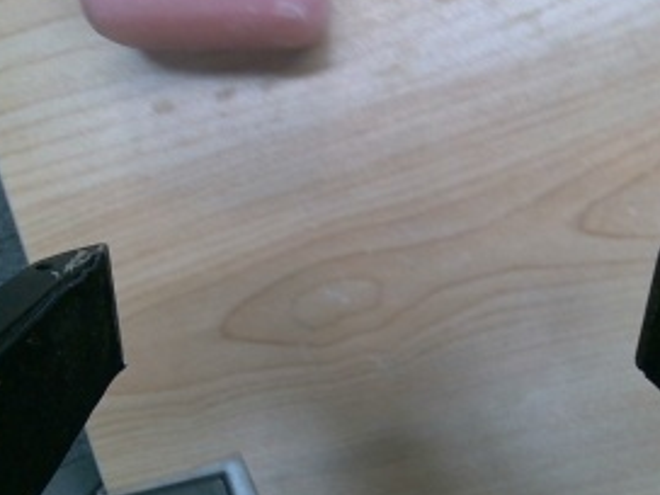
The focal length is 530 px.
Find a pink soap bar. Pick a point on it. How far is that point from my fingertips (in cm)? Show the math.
Where the fingertips would meet: at (370, 264), depth ≈ 11.2 cm
Pink soap bar: at (163, 6), depth ≈ 10.8 cm
Forward = object depth - fingertip depth = 10.8 - 11.2 = -0.4 cm
Right of the fingertips ≈ -4.3 cm
Down from the fingertips ≈ -5.3 cm
Straight-line distance = √(forward² + right² + down²) = √((-0.4)² + (-4.3)² + (-5.3)²) = 6.8 cm
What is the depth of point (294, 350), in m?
0.142
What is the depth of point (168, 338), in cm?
14.4
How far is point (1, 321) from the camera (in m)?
0.066
